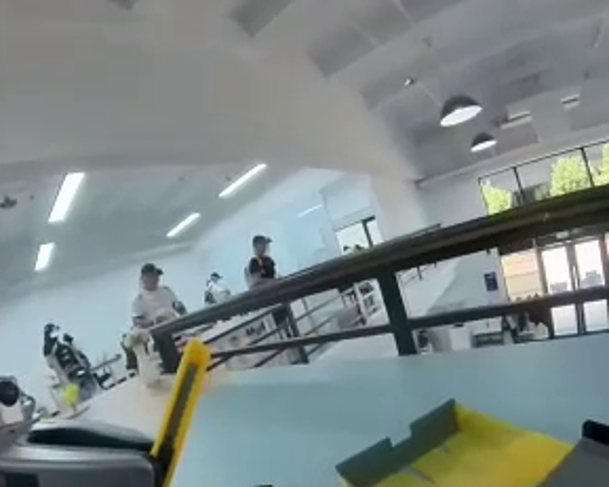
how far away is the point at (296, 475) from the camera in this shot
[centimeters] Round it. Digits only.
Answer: 38
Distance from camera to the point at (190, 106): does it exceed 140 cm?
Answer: yes
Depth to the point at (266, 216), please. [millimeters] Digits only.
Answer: 5564
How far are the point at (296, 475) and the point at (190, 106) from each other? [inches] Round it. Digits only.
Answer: 113
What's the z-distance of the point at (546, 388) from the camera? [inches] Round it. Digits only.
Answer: 15
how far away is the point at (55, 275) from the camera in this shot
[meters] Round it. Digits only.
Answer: 4.07
